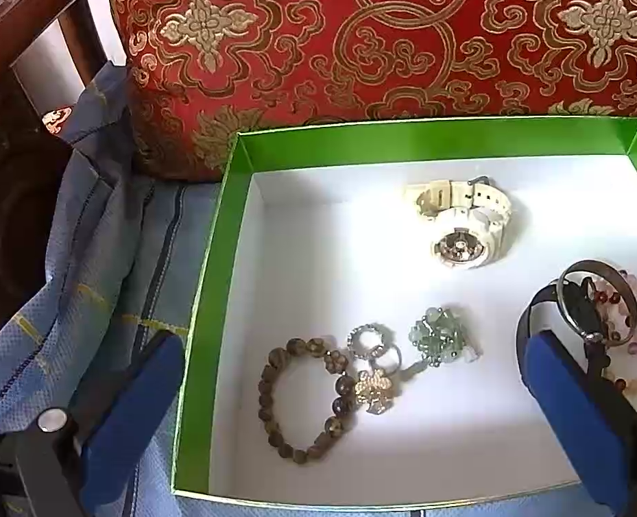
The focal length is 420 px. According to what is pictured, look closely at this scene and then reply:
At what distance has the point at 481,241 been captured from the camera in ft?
0.744

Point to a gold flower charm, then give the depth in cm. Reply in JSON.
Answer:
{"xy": [372, 376], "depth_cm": 21.8}

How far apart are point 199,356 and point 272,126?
148mm

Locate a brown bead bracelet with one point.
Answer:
(300, 399)

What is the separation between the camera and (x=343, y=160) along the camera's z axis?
10.33 inches

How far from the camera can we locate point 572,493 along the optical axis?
17.0 centimetres

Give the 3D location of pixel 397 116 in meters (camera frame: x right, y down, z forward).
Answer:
(0.047, -0.085, 0.238)

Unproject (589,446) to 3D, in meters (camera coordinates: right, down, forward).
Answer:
(0.054, 0.041, 0.068)

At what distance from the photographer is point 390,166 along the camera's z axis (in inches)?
10.38

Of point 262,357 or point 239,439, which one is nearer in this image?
point 239,439

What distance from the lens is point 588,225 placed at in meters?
0.250

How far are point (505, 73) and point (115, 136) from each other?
0.299m

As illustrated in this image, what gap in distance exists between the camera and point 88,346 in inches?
8.36

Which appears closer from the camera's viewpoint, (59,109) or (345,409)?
(345,409)

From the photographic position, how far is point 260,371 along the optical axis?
0.781 feet

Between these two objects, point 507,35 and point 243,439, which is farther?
point 243,439

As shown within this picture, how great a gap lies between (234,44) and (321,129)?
7.2 centimetres

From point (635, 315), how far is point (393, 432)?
0.525ft

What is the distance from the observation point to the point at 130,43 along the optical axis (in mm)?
233
